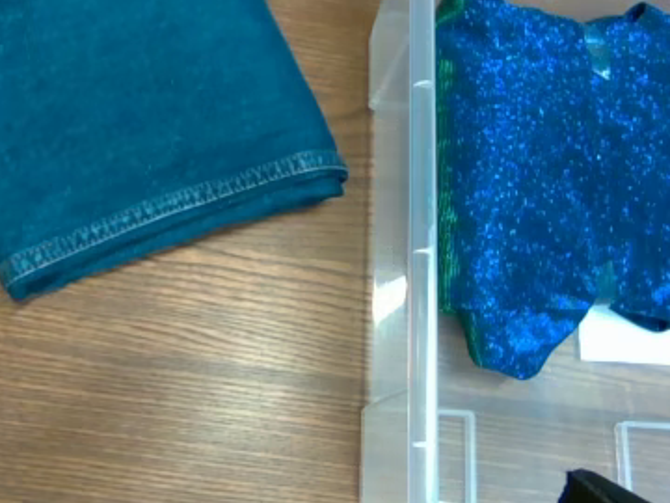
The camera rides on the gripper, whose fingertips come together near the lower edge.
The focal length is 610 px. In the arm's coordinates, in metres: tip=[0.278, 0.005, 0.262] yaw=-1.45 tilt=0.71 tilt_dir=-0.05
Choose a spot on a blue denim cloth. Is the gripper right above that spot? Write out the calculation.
Blue denim cloth: pixel (118, 99)
Spot straight below the gripper: (194, 444)
Offset right in the picture: about -0.052 m
Offset up in the picture: about 0.189 m
Picture right, in the arm's axes = (cos(yaw), sin(yaw)) = (cos(-1.45), sin(-1.45)) = (0.121, -0.993)
Picture up, in the arm's axes = (-sin(yaw), cos(yaw)) = (0.993, 0.121)
Move = offset right * picture right + offset up * picture up = -0.052 * (0.121, -0.993) + 0.189 * (0.993, 0.121) = (0.181, 0.075) m
Goal = tip + move = (0.278, 0.005) + (0.181, 0.075) = (0.459, 0.080) m
Distance to move = sqrt(0.181^2 + 0.075^2) = 0.196 m
Lined up (within 0.02 m)? 0.196 >= 0.02, so no
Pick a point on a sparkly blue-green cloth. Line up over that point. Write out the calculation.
Sparkly blue-green cloth: pixel (585, 220)
Spot straight below the gripper: (194, 444)
Offset right in the picture: about 0.246 m
Offset up in the picture: about 0.140 m
Picture right, in the arm's axes = (cos(yaw), sin(yaw)) = (cos(-1.45), sin(-1.45)) = (0.121, -0.993)
Picture up, in the arm's axes = (-sin(yaw), cos(yaw)) = (0.993, 0.121)
Move = offset right * picture right + offset up * picture up = 0.246 * (0.121, -0.993) + 0.140 * (0.993, 0.121) = (0.169, -0.227) m
Goal = tip + move = (0.278, 0.005) + (0.169, -0.227) = (0.447, -0.222) m
Distance to move = sqrt(0.169^2 + (-0.227)^2) = 0.283 m
Already lined up (within 0.02 m)? 0.283 >= 0.02, so no
